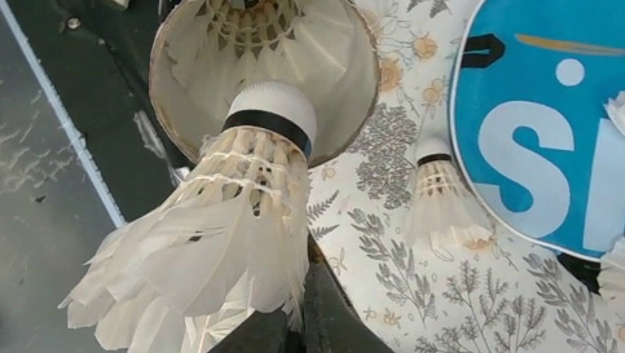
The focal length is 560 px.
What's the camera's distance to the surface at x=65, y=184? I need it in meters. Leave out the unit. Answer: 0.480
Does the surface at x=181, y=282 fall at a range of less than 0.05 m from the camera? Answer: Nope.
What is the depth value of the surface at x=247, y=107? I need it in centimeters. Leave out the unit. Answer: 15.5
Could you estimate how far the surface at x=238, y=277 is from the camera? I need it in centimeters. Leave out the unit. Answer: 12.1
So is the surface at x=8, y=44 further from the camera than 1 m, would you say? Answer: Nope.
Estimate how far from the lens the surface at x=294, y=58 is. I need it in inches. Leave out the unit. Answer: 6.9
